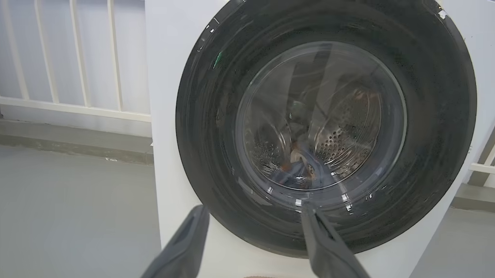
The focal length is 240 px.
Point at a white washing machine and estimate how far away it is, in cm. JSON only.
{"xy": [328, 98], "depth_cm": 40.2}
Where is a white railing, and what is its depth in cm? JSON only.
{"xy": [1, 99], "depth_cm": 107.0}
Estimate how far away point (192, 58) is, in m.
0.342
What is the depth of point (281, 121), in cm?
42.7
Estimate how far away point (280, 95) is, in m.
0.402
